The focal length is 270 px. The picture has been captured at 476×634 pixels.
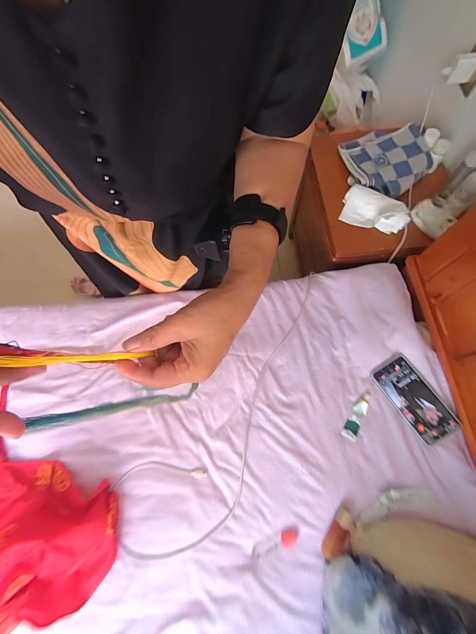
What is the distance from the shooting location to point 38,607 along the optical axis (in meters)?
0.444

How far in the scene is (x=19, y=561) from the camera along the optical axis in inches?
17.48

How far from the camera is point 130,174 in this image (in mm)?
227

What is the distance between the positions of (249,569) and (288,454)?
0.200 m

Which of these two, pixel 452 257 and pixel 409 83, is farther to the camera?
pixel 409 83

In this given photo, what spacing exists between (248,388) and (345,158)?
2.279 feet

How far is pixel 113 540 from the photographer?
480 mm

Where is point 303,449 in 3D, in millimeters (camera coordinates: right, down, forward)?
(128, 257, 529)

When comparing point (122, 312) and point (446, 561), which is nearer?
point (446, 561)

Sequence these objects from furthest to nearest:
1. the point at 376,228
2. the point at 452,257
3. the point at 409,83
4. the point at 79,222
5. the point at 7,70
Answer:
the point at 409,83
the point at 376,228
the point at 452,257
the point at 79,222
the point at 7,70

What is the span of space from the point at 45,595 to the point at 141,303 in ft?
1.765

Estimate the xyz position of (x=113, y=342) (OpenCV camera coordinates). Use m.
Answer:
(-0.296, 0.061, 0.650)

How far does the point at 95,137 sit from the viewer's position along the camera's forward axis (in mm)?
192

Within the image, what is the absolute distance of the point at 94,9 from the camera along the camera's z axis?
13.8 centimetres

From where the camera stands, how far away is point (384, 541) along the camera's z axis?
1.549ft

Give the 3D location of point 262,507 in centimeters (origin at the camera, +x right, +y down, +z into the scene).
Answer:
(4.5, 35.5, 50.7)

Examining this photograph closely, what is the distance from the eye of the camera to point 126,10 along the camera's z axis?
0.142m

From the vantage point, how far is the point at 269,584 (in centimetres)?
47.0

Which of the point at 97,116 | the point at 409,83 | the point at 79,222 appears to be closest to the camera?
the point at 97,116

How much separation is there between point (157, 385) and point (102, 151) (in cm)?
18.7

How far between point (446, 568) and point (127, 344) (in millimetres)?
595

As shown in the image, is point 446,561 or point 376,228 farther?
point 376,228

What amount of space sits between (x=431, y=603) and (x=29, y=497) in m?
0.683
